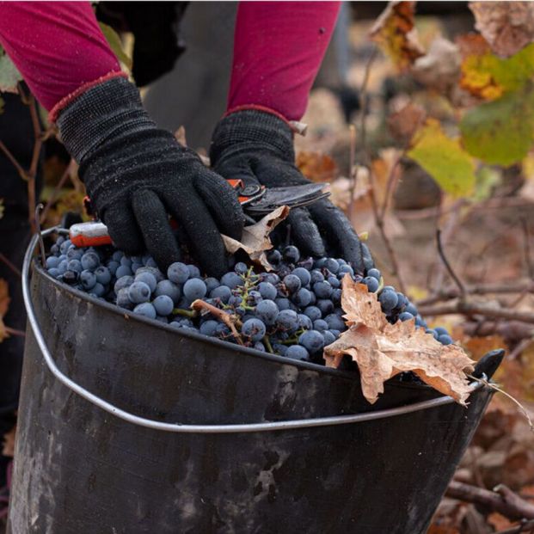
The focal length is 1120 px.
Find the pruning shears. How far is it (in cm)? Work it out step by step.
Location: (247, 200)
Endpoints: (69, 231), (327, 193)
Apparent span = sqrt((327 - 69)^2 + (231 - 193)^2) = 261 px
Real span ≈ 22.1 cm
Depth = focal length * real span / apparent span = 1120 * 22.1 / 261 = 94.8 cm
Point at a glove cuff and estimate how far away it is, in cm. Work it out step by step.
Location: (101, 117)
Endpoints: (61, 138), (139, 96)
Apparent span = sqrt((139 - 61)^2 + (138 - 96)^2) = 89 px
Real span ≈ 7.6 cm
Depth = focal length * real span / apparent span = 1120 * 7.6 / 89 = 95.6 cm
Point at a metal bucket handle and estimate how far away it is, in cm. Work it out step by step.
Location: (181, 426)
Endpoints: (36, 337), (476, 389)
Apparent span = sqrt((476 - 36)^2 + (389 - 337)^2) = 443 px
Real span ≈ 33.2 cm
Depth = focal length * real span / apparent span = 1120 * 33.2 / 443 = 83.9 cm
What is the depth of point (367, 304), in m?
0.86
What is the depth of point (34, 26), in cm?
94.8
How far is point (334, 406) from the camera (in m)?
0.84
